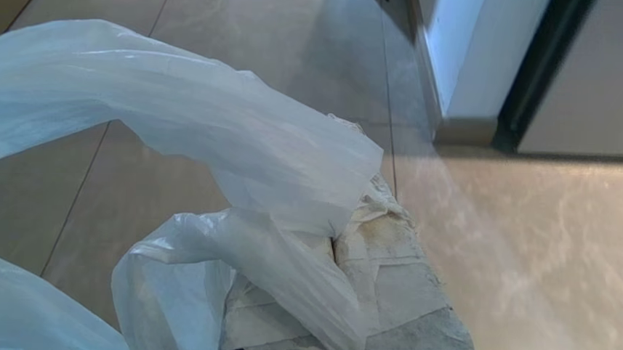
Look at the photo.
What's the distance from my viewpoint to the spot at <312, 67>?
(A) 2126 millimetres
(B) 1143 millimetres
(B)

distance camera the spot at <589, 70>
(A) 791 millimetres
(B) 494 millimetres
(A)

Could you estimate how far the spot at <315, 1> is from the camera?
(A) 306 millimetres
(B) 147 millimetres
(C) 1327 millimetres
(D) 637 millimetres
(C)

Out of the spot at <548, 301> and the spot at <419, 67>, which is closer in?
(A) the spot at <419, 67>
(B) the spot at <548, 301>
(B)

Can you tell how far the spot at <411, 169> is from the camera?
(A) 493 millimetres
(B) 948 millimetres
(B)

